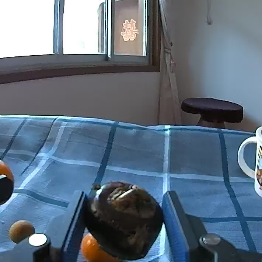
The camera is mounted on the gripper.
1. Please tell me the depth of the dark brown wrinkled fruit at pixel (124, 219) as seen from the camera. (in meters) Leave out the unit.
0.101
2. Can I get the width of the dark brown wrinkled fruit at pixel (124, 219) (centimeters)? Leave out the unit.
4.0
